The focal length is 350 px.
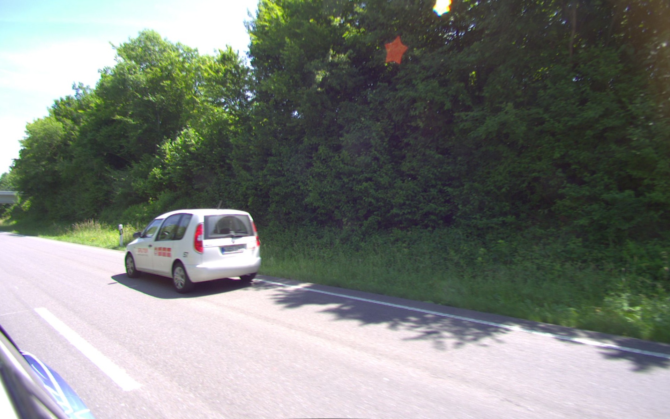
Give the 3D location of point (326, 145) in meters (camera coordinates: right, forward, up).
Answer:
(-0.13, 13.48, 2.38)

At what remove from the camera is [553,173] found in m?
8.42

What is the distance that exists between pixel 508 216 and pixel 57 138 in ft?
158

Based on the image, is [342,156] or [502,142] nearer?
[502,142]

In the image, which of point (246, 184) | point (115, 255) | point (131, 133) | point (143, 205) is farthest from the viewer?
point (131, 133)

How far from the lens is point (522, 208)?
916 cm

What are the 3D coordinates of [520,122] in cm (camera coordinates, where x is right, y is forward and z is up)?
(530, 966, 233)

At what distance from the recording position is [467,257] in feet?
28.6

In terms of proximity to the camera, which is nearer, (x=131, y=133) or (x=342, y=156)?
(x=342, y=156)

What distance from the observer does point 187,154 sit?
23.7 m

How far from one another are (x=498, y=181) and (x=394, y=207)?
337 centimetres

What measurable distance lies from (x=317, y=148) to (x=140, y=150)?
2774cm

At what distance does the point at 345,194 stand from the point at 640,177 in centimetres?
808

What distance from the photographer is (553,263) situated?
7.30m

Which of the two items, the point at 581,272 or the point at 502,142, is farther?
the point at 502,142

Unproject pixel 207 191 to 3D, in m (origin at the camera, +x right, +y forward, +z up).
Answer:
(-6.84, 19.52, 0.91)

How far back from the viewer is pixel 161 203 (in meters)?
23.8

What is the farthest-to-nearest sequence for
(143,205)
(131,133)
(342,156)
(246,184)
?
(131,133) → (143,205) → (246,184) → (342,156)

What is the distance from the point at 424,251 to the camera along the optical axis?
9617 mm

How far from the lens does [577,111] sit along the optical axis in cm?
797

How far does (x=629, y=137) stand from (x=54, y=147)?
51.8 meters

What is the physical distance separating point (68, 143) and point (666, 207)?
170 ft

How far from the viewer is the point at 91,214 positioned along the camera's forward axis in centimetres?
3270
